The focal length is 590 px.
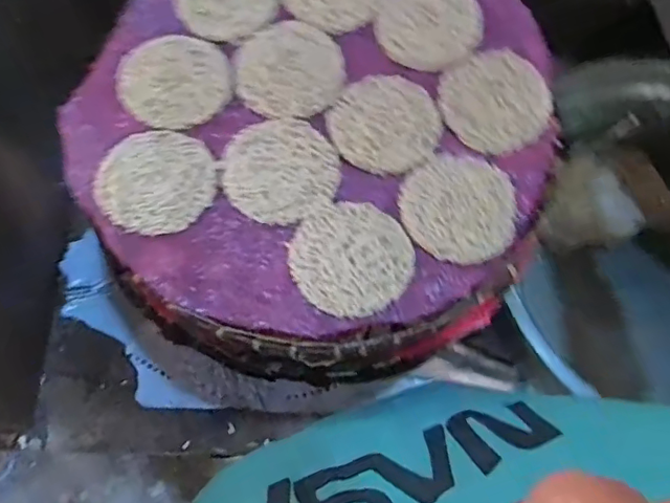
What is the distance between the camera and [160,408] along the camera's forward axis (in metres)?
0.662

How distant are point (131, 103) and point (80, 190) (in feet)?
0.249

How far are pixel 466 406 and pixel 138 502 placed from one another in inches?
45.81

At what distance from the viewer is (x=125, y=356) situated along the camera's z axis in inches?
26.89

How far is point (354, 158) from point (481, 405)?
192 millimetres

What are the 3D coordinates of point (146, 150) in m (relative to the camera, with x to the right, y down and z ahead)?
(-0.135, -0.072, 0.429)

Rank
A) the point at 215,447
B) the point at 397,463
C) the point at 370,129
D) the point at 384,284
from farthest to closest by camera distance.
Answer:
the point at 215,447
the point at 370,129
the point at 384,284
the point at 397,463

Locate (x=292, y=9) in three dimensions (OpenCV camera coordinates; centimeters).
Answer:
(-3.3, -19.1, 47.5)

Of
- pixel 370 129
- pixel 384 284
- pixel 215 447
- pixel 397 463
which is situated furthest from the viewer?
pixel 215 447

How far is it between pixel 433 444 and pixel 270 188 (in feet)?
0.667

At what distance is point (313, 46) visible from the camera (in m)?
0.464

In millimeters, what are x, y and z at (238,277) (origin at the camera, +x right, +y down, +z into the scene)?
(-66, 18, 408)

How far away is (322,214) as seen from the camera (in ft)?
1.360

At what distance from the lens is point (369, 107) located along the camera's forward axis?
0.444 meters

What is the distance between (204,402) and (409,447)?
0.365m

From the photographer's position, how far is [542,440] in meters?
0.329

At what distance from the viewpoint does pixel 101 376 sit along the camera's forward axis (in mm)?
676

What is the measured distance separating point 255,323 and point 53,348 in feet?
1.324

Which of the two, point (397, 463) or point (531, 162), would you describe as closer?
point (397, 463)

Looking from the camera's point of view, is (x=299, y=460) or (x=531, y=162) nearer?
(x=299, y=460)

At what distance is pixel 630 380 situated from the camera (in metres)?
0.686

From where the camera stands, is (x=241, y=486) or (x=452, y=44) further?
(x=452, y=44)

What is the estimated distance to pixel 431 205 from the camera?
41.7cm
